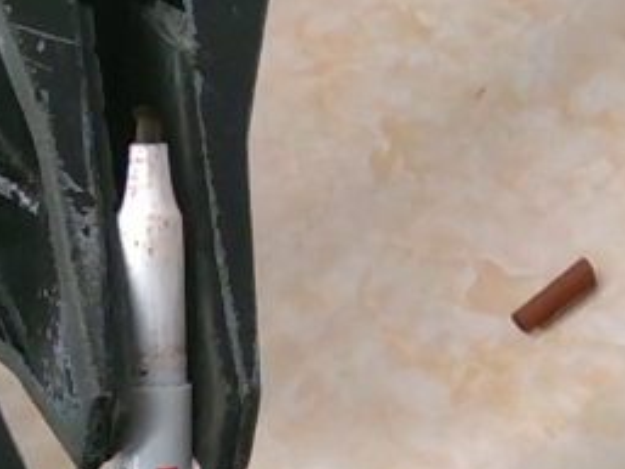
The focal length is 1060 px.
* **camera range to the small reddish-brown cap seen at <553, 292> (centimeters):** 48.4
* **est. distance the thin white plastic marker pen seen at <149, 309> to the small reddish-brown cap seen at <553, 292> (centimeters):** 38.0
* **depth difference (the beige table seen at <431, 419> farther than the thin white plastic marker pen seen at <149, 309>) (centimeters):** 34.9
